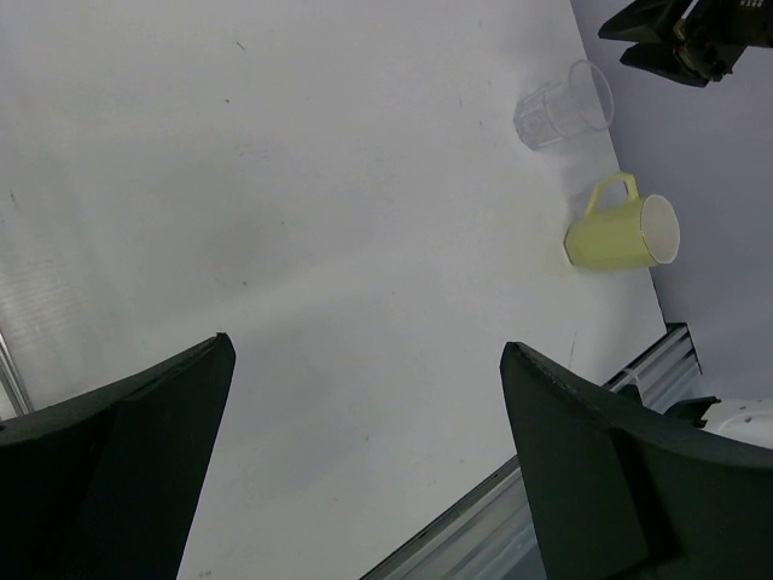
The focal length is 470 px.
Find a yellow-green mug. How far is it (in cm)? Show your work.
Pixel: (617, 231)
Endpoints: (586, 209), (667, 263)
Apparent size = sqrt((667 - 586)^2 + (263 - 209)^2) = 97 px
Physical size ≈ 12.3 cm
Distance = focal length * physical size / apparent size = 470 * 12.3 / 97 = 59.6 cm
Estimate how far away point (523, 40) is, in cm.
62.0
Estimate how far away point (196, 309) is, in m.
0.369
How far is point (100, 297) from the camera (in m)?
0.335
